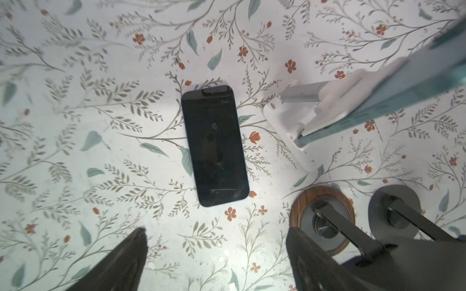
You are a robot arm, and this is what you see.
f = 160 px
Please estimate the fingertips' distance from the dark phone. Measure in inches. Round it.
5 in

